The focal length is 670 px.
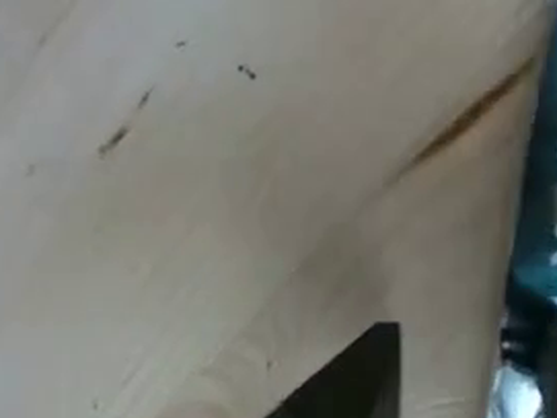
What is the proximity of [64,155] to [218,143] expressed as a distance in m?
0.02

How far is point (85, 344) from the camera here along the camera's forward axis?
116 mm

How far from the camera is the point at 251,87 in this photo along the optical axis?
3.95 inches

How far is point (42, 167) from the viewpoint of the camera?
108 mm

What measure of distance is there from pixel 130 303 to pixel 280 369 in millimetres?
27

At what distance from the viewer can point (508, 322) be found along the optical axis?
10.6 cm

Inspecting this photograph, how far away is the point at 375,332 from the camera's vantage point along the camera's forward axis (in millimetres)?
96

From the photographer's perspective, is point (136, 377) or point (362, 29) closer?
point (362, 29)

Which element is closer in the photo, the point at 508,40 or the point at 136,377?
the point at 508,40

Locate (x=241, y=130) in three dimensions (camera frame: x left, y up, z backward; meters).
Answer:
(0.005, 0.012, -0.102)

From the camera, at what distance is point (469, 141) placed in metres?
0.10

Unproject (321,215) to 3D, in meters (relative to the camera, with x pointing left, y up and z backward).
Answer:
(-0.007, -0.001, -0.105)

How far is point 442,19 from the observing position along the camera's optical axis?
0.09 meters

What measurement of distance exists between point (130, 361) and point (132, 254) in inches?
0.76

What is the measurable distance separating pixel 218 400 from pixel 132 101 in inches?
2.03

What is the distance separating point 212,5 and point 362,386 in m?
0.06

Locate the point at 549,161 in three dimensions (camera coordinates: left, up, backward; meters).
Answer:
(-0.041, 0.007, -0.097)

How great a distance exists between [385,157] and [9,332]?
0.07 meters

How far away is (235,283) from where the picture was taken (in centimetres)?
11.0

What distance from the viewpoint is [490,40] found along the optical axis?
0.308 feet
